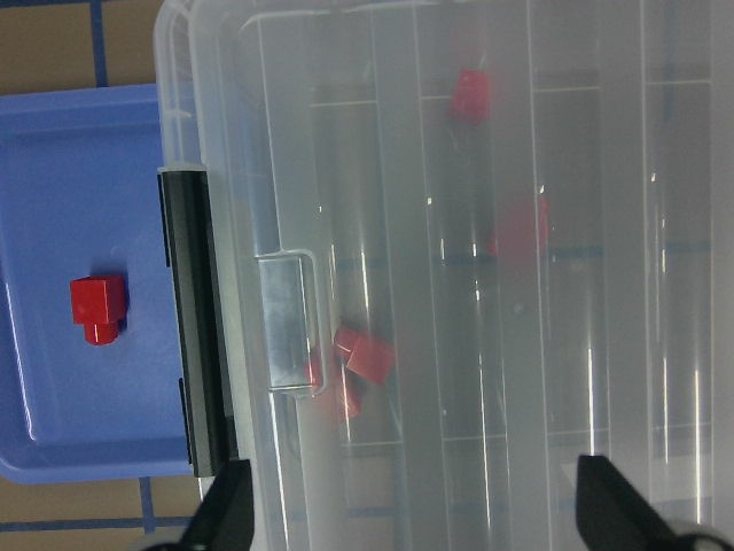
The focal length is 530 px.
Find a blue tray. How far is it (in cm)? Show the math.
Location: (70, 172)
Edges: (65, 91), (96, 479)
Span in pixels = √((96 − 65)² + (479 − 91)²) = 389 px
Real span ≈ 33.3 cm
Distance from the camera = focal length × real span ÷ span in pixels = 530 × 33.3 ÷ 389 = 45.4 cm
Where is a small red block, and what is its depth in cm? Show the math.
Location: (96, 305)
Edges: (97, 275), (102, 344)
Span in pixels = √((102 − 97)² + (344 − 275)²) = 69 px
Real span ≈ 6.0 cm
Distance from the camera = focal length × real span ÷ span in pixels = 530 × 6.0 ÷ 69 = 46.1 cm
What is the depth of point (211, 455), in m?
0.30
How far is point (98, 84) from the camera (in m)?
0.45
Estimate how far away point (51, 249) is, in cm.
46.8
